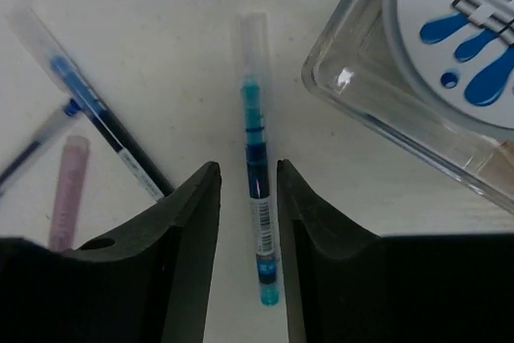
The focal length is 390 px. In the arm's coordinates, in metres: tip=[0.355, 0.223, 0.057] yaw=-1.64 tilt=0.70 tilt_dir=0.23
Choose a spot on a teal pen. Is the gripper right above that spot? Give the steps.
Teal pen: at (253, 105)
Spot straight below the gripper: (264, 148)
Gap right in the picture ≈ -0.005 m
Gap up in the picture ≈ 0.019 m
Picture right, in the arm's axes = (cos(yaw), sin(yaw)) = (cos(-1.64), sin(-1.64)) = (-0.069, -0.998)
Picture up, in the arm's axes = (-sin(yaw), cos(yaw)) = (0.998, -0.069)
Move = gap right × picture right + gap up × picture up = -0.005 × (-0.069, -0.998) + 0.019 × (0.998, -0.069) = (0.019, 0.004) m
Target = tip + move = (0.355, 0.223) + (0.019, 0.004) = (0.374, 0.227) m
Distance to move = √(0.019² + 0.004²) = 0.019 m
Lined up (within 0.02 m)? 0.019 < 0.02, so yes
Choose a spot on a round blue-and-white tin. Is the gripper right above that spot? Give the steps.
Round blue-and-white tin: at (496, 7)
Spot straight below the gripper: (264, 148)
Gap right in the picture ≈ 0.067 m
Gap up in the picture ≈ 0.055 m
Picture right, in the arm's axes = (cos(yaw), sin(yaw)) = (cos(-1.64), sin(-1.64)) = (-0.069, -0.998)
Picture up, in the arm's axes = (-sin(yaw), cos(yaw)) = (0.998, -0.069)
Move = gap right × picture right + gap up × picture up = 0.067 × (-0.069, -0.998) + 0.055 × (0.998, -0.069) = (0.050, -0.071) m
Target = tip + move = (0.355, 0.223) + (0.050, -0.071) = (0.405, 0.152) m
Distance to move = √(0.050² + (-0.071)²) = 0.087 m
Lined up (within 0.02 m)? 0.087 ≥ 0.02, so no
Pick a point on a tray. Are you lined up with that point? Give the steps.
Tray: at (358, 91)
Spot straight below the gripper: (264, 148)
Gap right in the picture ≈ 0.040 m
Gap up in the picture ≈ 0.026 m
Picture right, in the arm's axes = (cos(yaw), sin(yaw)) = (cos(-1.64), sin(-1.64)) = (-0.069, -0.998)
Picture up, in the arm's axes = (-sin(yaw), cos(yaw)) = (0.998, -0.069)
Move = gap right × picture right + gap up × picture up = 0.040 × (-0.069, -0.998) + 0.026 × (0.998, -0.069) = (0.023, -0.042) m
Target = tip + move = (0.355, 0.223) + (0.023, -0.042) = (0.378, 0.181) m
Distance to move = √(0.023² + (-0.042)²) = 0.048 m
Lined up (within 0.02 m)? 0.048 ≥ 0.02, so no
